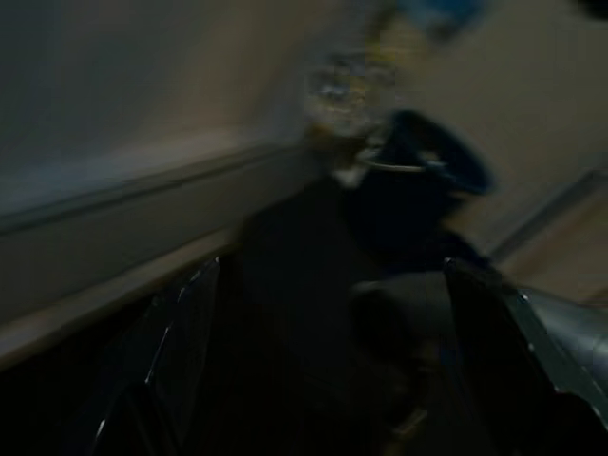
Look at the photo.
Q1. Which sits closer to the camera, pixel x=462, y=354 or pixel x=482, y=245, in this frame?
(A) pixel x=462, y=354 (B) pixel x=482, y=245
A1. A

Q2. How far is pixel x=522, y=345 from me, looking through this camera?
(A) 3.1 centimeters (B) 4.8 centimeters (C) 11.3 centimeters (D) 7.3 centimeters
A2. D

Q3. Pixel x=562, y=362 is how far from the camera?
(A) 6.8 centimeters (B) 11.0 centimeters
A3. A

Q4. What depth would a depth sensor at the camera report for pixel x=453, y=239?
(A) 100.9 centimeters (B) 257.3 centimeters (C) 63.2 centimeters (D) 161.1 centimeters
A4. A

